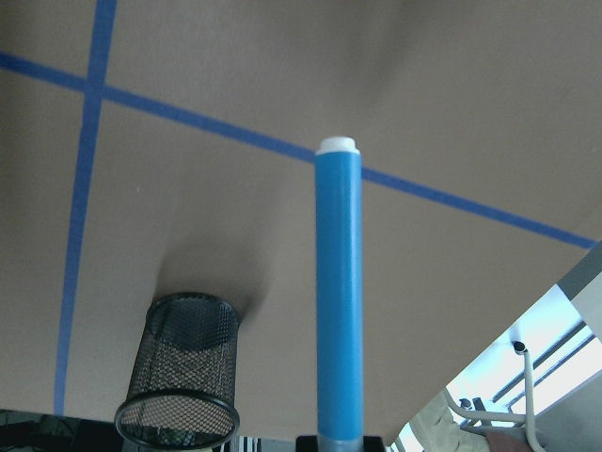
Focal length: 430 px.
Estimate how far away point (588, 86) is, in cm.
28.2
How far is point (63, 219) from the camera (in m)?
0.321
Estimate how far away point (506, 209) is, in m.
0.344
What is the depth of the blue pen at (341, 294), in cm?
13.4
